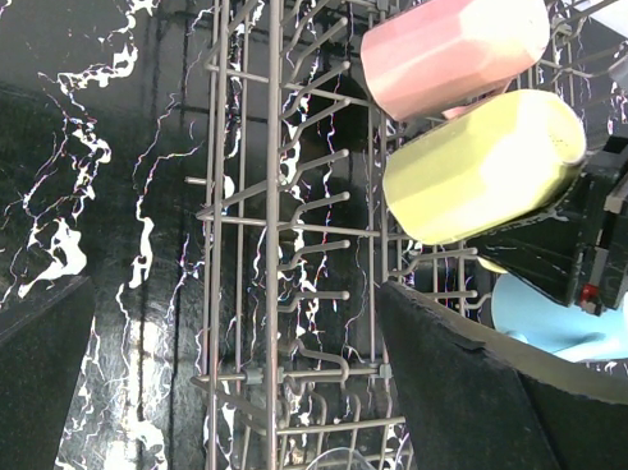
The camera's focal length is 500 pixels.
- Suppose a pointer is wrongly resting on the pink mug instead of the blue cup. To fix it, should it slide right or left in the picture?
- Right.
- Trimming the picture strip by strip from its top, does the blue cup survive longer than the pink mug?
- Yes.
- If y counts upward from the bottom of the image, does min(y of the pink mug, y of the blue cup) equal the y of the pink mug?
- No.
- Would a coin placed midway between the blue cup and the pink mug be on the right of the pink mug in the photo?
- Yes.
